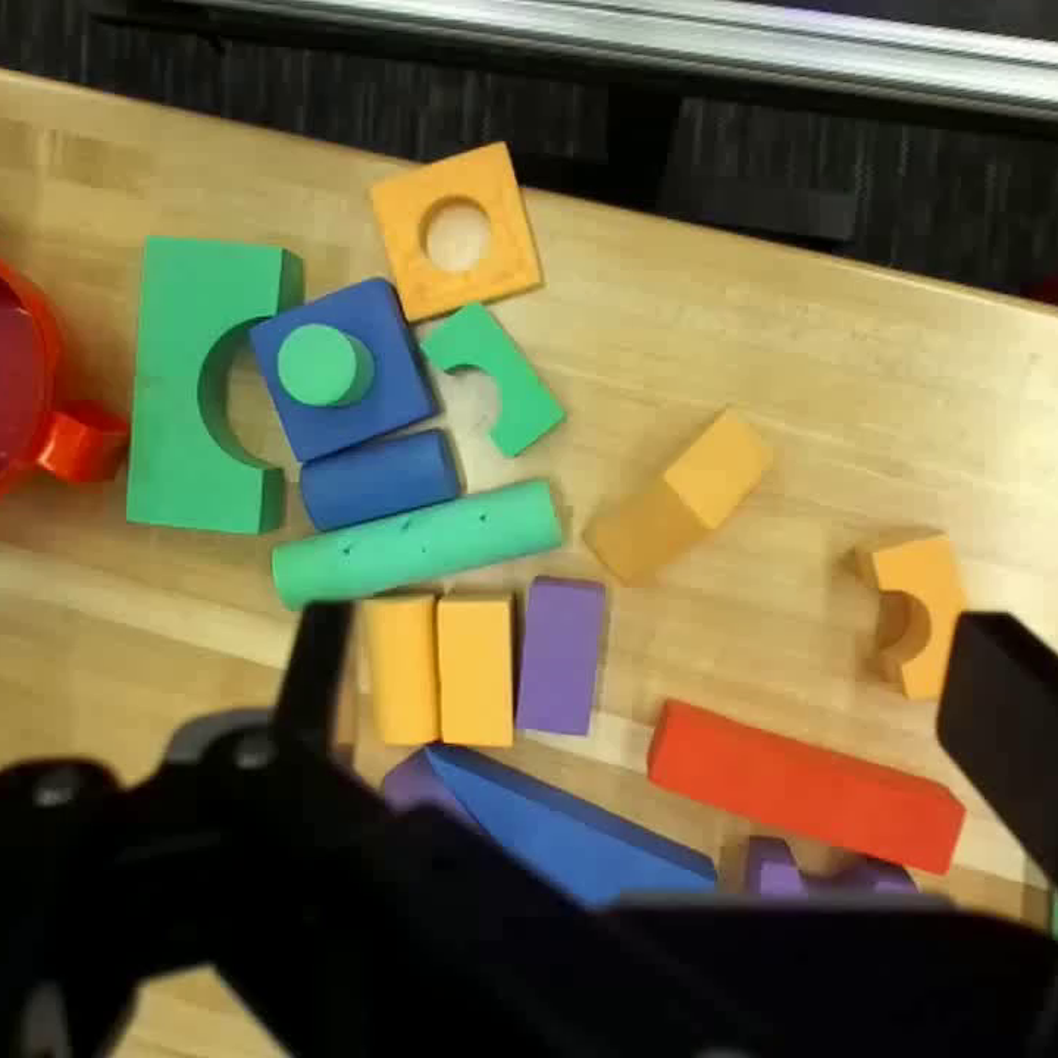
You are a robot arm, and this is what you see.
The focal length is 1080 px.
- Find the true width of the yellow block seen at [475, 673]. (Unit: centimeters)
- It measures about 3.2 cm.
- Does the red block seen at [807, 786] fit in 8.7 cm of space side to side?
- yes
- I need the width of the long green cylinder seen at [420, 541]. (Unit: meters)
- Around 0.030 m, I'd say.
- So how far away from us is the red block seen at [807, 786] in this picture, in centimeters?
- About 42.9 cm from the camera.
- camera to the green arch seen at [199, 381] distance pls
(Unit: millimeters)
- Approximately 451 mm.
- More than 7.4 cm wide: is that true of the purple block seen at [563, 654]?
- no
